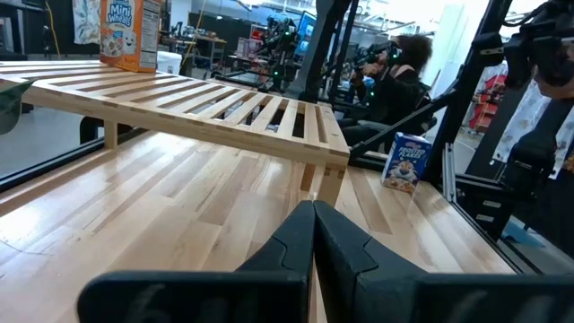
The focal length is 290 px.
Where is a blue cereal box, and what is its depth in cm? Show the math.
Position in the image: (409, 152)
Endpoints: (397, 188), (415, 136)
Size in pixels = √((415 - 397)² + (188 - 136)²) = 55 px
Real size ≈ 12.4 cm
Depth = focal length · real size / size in pixels = 290 · 12.4 / 55 = 65.4 cm
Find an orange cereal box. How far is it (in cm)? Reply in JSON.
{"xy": [130, 16], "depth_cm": 41.6}
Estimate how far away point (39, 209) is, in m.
0.363
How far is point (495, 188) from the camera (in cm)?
71.0
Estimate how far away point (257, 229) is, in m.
0.419
